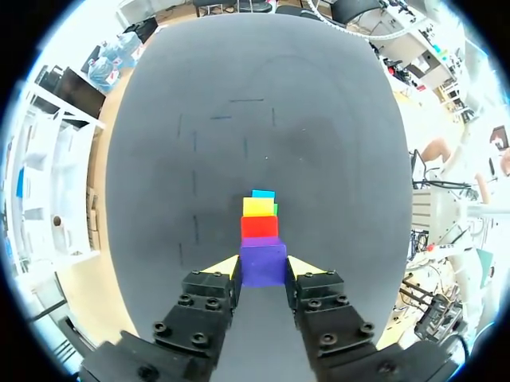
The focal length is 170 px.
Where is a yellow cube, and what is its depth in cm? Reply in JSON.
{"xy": [253, 206], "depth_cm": 16.7}
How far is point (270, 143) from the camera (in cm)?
25.9
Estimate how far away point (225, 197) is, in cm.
25.2
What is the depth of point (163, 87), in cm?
24.7
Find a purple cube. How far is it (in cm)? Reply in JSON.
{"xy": [263, 255], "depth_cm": 11.2}
